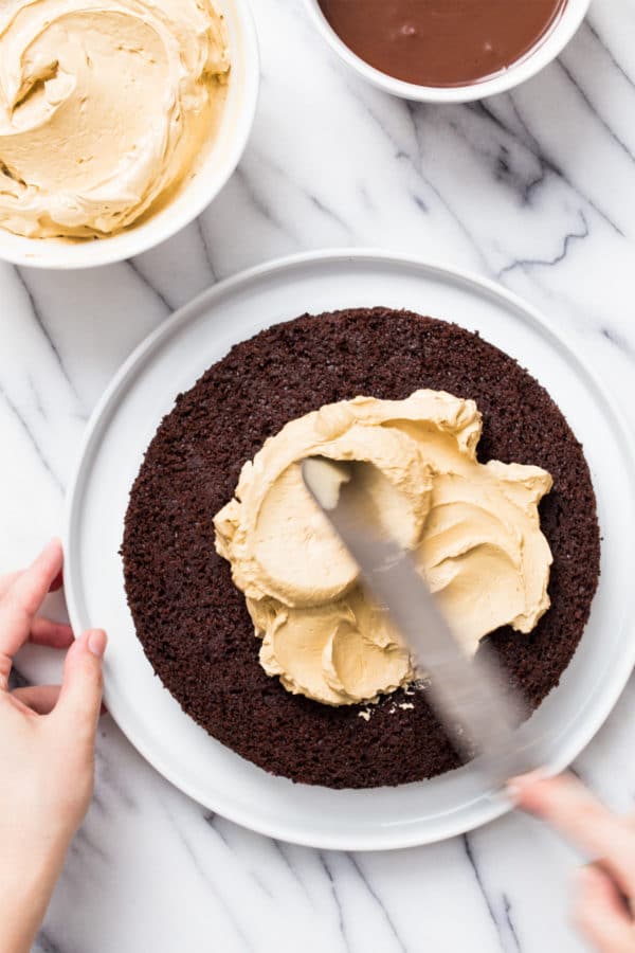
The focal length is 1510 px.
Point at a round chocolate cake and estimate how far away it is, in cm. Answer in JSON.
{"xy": [202, 579], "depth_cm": 64.7}
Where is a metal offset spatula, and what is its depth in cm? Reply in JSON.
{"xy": [422, 622], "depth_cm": 60.7}
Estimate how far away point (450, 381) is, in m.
0.646
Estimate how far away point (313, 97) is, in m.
0.678
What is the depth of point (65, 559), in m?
0.668
